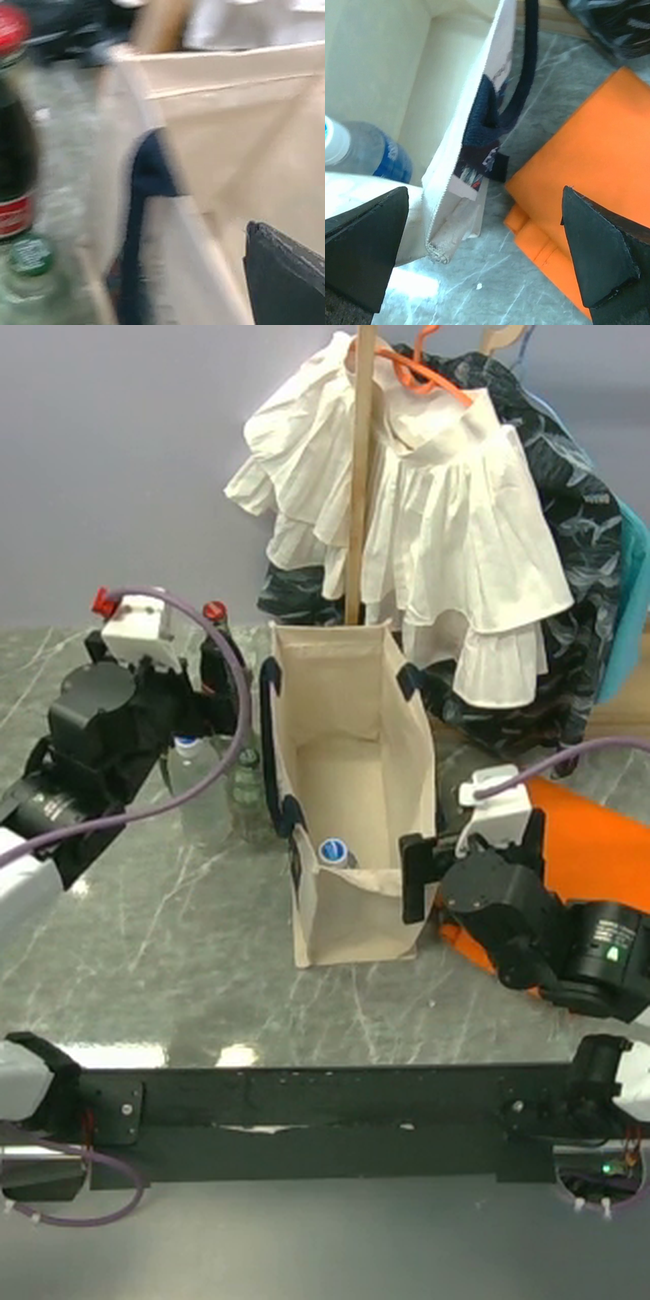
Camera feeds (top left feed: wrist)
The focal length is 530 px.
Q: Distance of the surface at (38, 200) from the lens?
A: 13.4 in
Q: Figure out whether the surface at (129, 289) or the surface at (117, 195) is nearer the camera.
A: The surface at (129, 289)
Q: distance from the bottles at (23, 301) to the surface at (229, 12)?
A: 10.8 in
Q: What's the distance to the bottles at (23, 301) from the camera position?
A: 12.3 in
